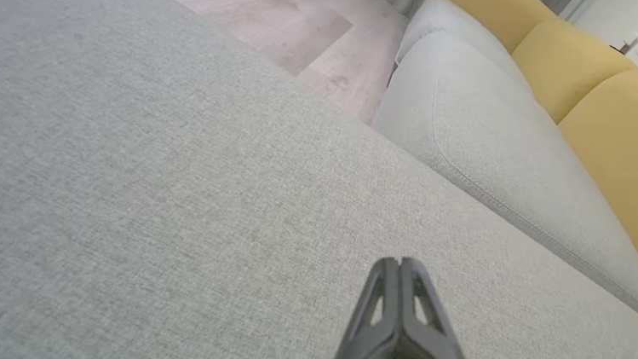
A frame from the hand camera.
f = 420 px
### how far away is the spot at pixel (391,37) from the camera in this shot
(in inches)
Roughly 99.6 inches.

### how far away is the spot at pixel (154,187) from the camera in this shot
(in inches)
Roughly 7.9 inches.

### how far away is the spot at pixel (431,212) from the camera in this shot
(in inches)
Roughly 12.2 inches.

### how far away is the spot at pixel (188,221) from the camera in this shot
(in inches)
Roughly 7.6 inches.

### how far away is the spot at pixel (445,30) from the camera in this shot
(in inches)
Roughly 60.2 inches.

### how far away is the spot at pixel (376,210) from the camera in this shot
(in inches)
Roughly 10.7 inches.

